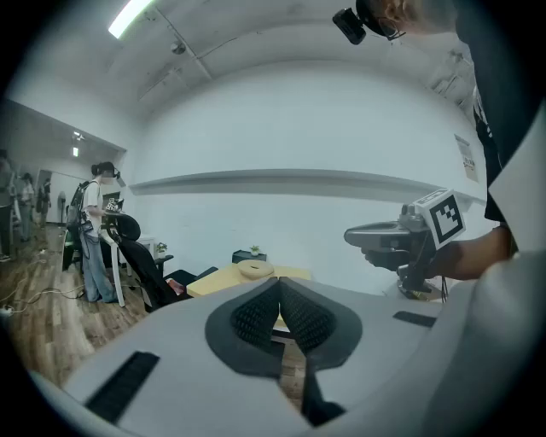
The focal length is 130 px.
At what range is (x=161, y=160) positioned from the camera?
4.147ft

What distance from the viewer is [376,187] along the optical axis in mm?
905

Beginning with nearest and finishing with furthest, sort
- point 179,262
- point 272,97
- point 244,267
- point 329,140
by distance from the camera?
point 244,267
point 329,140
point 272,97
point 179,262

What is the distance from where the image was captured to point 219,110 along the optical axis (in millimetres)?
1122

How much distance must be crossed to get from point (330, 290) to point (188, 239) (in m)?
1.524

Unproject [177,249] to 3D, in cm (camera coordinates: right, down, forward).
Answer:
(-113.9, 37.8, 126.7)

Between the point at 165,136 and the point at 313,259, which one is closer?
the point at 313,259

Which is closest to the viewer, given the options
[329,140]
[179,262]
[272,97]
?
[329,140]

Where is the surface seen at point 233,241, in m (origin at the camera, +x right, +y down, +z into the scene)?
(-0.377, 0.217, 1.128)

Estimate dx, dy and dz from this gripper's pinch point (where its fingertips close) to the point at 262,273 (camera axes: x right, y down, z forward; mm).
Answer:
(-78, 264, 579)

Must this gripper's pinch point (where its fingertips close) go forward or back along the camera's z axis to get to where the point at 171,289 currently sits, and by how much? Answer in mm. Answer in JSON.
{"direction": "forward", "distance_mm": 520}

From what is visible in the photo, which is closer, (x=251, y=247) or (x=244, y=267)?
(x=244, y=267)

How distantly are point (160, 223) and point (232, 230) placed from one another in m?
1.127

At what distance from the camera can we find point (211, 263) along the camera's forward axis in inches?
45.73

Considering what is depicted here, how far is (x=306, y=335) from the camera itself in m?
0.063

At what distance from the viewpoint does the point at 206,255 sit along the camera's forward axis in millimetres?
1178

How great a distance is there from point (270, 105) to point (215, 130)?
60.3cm

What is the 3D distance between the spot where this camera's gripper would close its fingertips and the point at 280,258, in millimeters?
964

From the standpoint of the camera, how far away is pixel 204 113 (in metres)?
1.172

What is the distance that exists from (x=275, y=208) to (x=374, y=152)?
910 millimetres

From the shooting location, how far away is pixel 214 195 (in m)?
1.206

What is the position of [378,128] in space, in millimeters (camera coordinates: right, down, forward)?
(857, -737, 766)

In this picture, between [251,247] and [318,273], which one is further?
[251,247]

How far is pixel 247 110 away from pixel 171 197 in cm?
133.0

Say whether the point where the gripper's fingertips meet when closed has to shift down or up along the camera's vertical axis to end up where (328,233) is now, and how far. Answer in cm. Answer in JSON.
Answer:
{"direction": "down", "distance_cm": 7.4}

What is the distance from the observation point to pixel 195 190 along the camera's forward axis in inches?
49.74

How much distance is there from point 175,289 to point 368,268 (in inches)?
62.55
